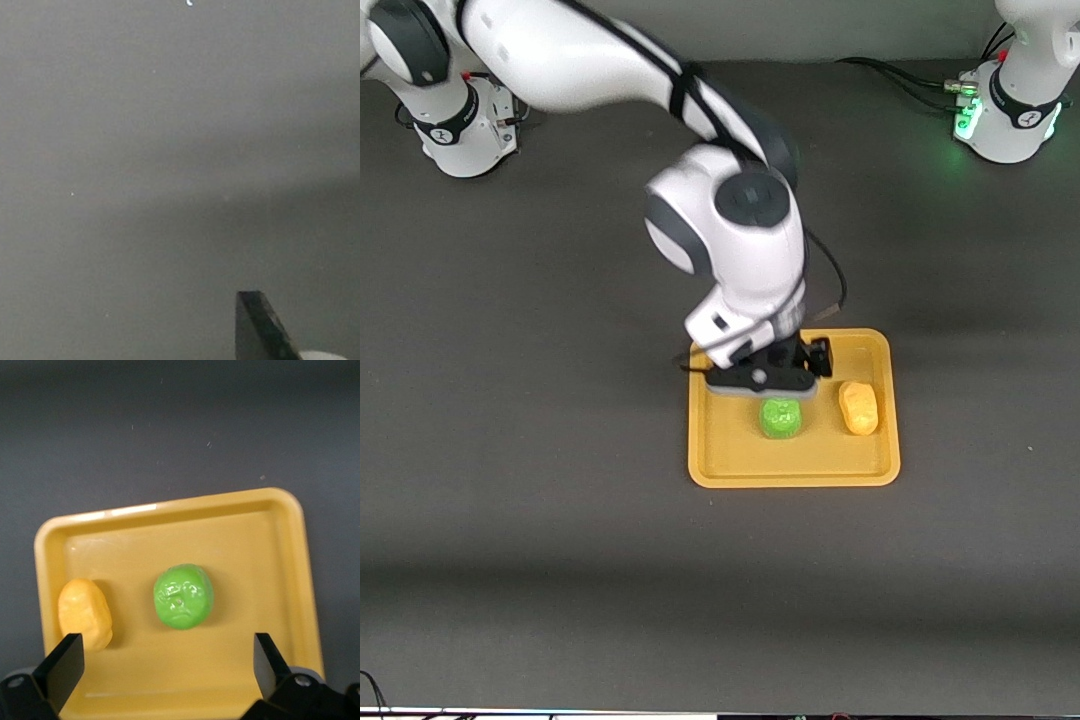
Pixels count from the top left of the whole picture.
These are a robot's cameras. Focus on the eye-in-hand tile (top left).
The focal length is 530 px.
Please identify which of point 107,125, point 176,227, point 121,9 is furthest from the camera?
point 176,227

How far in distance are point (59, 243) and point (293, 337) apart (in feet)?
0.911

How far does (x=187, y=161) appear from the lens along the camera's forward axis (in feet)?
1.813

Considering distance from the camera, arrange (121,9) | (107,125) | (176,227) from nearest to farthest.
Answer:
(121,9) < (107,125) < (176,227)

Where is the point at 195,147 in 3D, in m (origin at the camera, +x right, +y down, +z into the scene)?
(0.015, -0.034, 0.549)

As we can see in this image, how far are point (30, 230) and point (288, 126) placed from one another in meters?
0.287

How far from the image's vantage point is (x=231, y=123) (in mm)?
545

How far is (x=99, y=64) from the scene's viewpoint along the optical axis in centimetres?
51.4

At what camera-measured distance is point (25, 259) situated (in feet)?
1.861

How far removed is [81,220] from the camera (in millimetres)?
560

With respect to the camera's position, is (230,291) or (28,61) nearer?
(28,61)

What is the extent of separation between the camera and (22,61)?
1.656 feet

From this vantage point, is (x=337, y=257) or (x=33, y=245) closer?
(x=33, y=245)

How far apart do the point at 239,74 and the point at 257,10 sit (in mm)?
64

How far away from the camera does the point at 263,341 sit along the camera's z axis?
130 millimetres

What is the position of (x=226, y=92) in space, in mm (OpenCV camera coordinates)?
(45, -88, 535)

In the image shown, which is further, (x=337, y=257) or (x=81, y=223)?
(x=337, y=257)

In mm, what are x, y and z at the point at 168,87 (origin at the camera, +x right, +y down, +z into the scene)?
(-12, -93, 528)

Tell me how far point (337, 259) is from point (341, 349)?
109 millimetres

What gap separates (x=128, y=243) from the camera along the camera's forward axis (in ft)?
1.881

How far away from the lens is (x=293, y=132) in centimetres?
55.5

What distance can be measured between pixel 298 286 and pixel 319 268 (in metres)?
0.029

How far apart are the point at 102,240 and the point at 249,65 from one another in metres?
0.237
